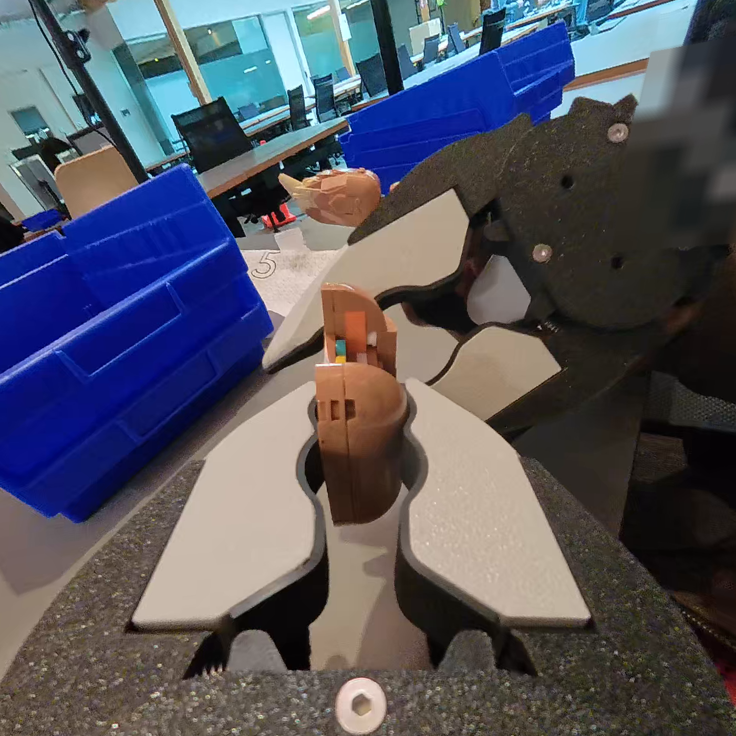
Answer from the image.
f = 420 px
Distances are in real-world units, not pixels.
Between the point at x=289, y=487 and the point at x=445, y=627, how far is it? 3.9 centimeters
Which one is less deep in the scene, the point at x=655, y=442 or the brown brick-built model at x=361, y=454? the brown brick-built model at x=361, y=454
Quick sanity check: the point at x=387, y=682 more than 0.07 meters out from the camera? no
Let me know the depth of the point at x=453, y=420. 10.6 centimeters
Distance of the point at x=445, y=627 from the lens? 6.6 centimeters
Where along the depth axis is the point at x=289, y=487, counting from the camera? 8.4 centimeters
